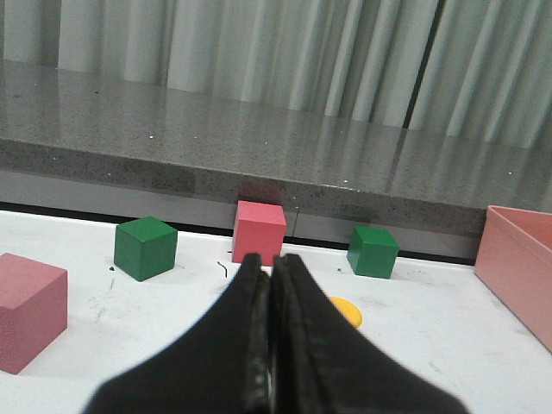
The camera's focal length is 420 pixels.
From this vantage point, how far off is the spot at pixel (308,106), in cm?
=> 119.4 cm
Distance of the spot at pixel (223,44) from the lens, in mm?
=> 1138 mm
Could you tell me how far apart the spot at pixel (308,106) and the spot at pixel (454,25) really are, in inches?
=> 17.4 in
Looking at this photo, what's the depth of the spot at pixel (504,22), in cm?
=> 116.0 cm
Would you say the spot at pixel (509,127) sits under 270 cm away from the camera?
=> yes
